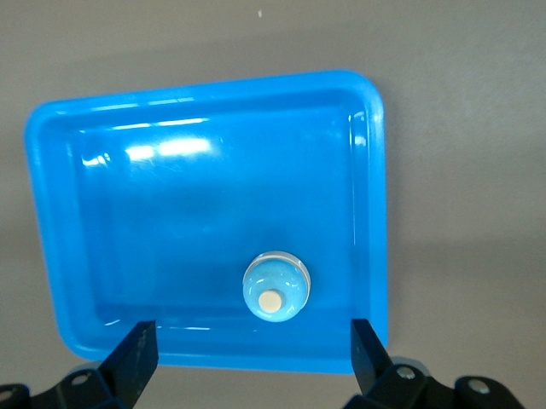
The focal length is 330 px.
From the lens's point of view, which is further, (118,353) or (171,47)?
(171,47)

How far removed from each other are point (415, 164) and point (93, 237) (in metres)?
0.328

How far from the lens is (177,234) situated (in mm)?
333

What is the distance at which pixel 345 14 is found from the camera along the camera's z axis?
10.89 inches

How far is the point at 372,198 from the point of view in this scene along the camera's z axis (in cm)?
26.8

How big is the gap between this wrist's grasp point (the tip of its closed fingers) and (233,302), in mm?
181

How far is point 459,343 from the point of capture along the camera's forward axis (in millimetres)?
307

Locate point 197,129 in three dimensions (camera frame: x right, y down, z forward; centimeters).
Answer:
(-7.3, -7.2, 31.2)

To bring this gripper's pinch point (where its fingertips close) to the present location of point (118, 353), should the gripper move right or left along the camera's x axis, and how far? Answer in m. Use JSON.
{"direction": "left", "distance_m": 0.046}

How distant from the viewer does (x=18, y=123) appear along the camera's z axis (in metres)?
0.346

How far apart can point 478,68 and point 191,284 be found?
0.326 metres

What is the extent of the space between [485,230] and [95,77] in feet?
1.288

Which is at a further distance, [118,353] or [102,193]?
[102,193]

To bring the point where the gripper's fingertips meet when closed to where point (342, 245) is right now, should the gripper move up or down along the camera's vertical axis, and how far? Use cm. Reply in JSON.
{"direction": "up", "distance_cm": 2.2}

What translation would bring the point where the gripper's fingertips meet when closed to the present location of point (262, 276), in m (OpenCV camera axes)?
(0.000, 0.003, 0.128)

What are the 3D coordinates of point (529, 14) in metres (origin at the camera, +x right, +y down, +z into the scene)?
(0.198, -0.149, 0.256)

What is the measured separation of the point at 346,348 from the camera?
308 mm

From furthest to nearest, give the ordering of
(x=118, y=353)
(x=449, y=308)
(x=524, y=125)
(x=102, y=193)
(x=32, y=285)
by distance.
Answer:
(x=32, y=285) > (x=102, y=193) > (x=449, y=308) > (x=524, y=125) > (x=118, y=353)

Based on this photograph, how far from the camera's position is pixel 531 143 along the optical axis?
0.886 feet

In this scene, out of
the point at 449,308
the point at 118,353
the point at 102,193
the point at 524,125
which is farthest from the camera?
the point at 102,193

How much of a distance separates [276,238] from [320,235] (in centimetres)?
4.1

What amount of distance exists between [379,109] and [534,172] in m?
0.145

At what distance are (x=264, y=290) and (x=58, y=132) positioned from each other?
0.831 feet

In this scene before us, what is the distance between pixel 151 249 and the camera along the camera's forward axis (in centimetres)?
34.1

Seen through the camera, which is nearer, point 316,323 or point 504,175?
point 504,175

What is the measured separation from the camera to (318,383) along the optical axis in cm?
33.9

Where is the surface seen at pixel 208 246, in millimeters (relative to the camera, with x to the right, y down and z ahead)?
(-66, 41, 330)
